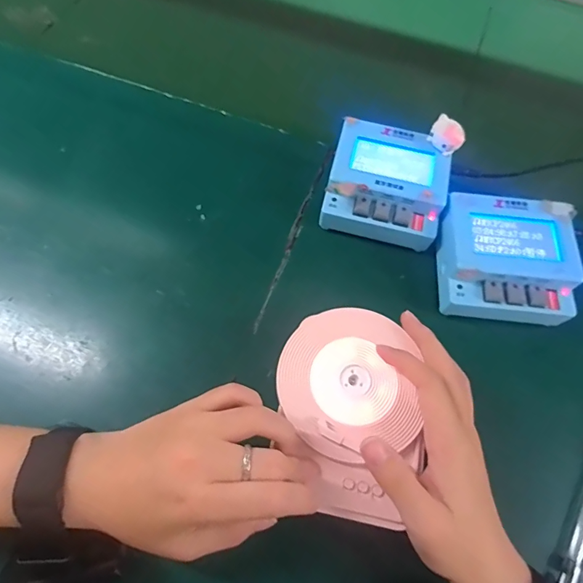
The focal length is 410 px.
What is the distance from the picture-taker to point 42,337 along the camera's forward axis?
0.325 metres

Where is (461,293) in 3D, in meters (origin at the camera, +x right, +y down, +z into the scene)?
(0.137, 0.002, 0.328)

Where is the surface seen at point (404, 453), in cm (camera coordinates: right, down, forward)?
(7.3, 10.5, 26.3)

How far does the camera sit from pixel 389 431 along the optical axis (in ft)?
0.858

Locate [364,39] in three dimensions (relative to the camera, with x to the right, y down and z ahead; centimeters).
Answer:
(10.4, -35.9, 58.1)

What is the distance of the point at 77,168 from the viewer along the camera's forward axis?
0.404 m

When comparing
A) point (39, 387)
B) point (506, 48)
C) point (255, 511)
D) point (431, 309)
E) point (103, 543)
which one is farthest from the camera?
point (506, 48)

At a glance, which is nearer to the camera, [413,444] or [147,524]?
[147,524]

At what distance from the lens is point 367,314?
0.952 feet

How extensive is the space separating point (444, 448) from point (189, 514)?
146 mm

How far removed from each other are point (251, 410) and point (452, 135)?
279mm

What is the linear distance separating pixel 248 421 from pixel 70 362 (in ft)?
0.569

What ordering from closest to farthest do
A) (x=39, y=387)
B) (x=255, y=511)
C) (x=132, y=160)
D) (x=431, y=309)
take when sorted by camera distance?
1. (x=255, y=511)
2. (x=39, y=387)
3. (x=431, y=309)
4. (x=132, y=160)

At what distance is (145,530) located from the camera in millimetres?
218

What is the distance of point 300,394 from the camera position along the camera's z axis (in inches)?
10.62

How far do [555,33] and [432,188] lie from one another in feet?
1.300

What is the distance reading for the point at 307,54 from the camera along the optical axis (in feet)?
1.949

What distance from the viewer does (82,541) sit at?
0.801 ft

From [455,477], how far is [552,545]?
0.122m

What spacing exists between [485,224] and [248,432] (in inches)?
10.02

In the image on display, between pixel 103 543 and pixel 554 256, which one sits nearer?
pixel 103 543

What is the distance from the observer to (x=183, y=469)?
21.4 cm

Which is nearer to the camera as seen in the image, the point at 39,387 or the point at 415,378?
the point at 415,378
